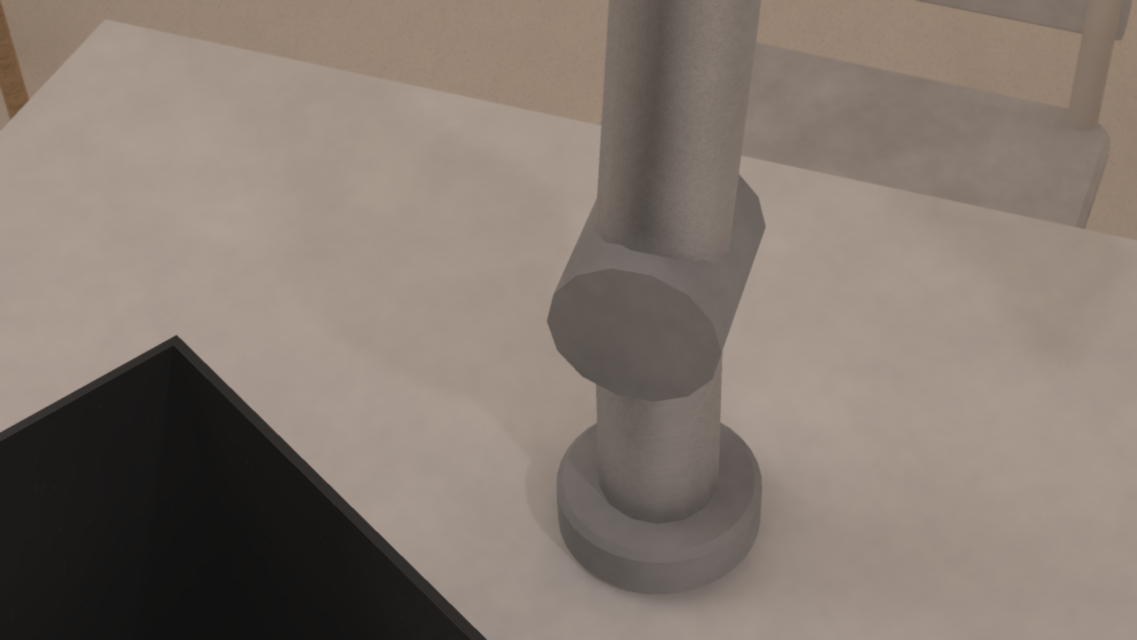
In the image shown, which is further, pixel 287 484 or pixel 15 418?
pixel 15 418

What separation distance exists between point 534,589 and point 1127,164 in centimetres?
155.4

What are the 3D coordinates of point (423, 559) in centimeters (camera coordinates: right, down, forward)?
(-8.1, 13.4, 107.1)

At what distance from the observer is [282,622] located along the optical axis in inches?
37.99

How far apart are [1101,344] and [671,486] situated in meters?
0.321

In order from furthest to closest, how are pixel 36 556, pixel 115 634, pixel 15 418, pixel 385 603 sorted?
pixel 15 418, pixel 115 634, pixel 36 556, pixel 385 603

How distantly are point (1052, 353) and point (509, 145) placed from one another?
400 millimetres

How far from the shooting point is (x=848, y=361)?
3.842 feet

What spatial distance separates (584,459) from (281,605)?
205mm

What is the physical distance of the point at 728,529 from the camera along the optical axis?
3.394ft

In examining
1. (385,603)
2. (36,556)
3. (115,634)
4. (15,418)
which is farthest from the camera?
(15,418)

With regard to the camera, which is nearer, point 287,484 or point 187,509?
point 287,484

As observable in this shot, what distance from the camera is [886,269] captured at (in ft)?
4.031

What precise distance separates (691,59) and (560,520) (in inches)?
13.27

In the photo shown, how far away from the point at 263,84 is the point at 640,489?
20.55 inches

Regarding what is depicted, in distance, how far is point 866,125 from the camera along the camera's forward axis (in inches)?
68.10

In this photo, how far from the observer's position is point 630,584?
3.420 ft

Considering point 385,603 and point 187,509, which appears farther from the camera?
point 187,509

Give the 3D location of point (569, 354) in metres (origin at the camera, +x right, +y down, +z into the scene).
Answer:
(0.001, 0.017, 0.945)

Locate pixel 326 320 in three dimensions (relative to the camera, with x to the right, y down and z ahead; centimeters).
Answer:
(-15.3, 0.0, 121.2)

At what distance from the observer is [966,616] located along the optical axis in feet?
3.382

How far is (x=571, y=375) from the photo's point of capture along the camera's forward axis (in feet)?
3.840

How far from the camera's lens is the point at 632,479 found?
1.019 metres
